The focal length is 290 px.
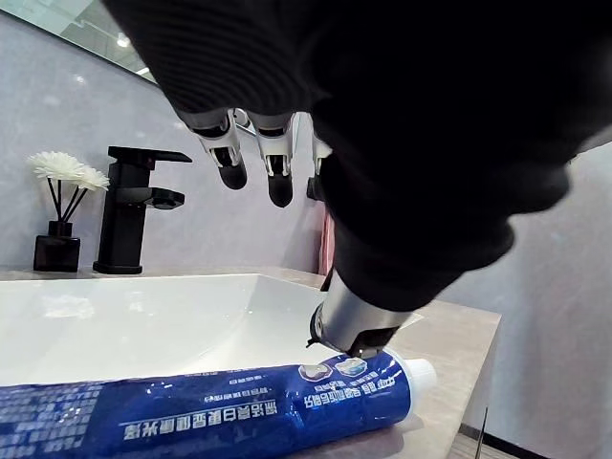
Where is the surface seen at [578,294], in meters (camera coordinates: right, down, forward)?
(1.100, 0.231, 1.205)

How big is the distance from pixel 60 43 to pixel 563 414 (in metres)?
1.91

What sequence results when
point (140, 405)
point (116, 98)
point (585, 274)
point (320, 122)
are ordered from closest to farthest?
1. point (320, 122)
2. point (140, 405)
3. point (116, 98)
4. point (585, 274)

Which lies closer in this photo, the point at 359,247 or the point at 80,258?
the point at 359,247

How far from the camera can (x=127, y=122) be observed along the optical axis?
41.8cm

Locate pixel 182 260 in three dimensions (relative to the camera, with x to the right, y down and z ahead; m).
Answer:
(-0.234, 0.038, 0.503)

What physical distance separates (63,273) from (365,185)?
0.41 meters

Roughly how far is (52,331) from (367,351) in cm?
31.7

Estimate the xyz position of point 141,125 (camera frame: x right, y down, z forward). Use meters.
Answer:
(-0.263, -0.170, 0.433)

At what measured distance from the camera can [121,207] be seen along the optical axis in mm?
366

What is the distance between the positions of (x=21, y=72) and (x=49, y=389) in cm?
41.9

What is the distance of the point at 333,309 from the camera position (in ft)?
0.33

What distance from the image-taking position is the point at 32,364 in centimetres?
25.9

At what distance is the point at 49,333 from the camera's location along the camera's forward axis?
0.27 meters

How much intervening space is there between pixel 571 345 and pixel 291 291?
4.584 ft

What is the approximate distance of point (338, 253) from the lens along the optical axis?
0.08m

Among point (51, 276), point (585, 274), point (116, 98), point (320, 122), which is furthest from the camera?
point (585, 274)

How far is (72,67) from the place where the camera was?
1.177ft

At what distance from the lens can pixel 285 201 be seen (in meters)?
0.19

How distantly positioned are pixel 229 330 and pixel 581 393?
153.7cm

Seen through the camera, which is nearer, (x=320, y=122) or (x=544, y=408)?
(x=320, y=122)

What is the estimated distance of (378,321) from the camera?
91 millimetres

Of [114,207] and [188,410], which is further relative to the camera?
[114,207]
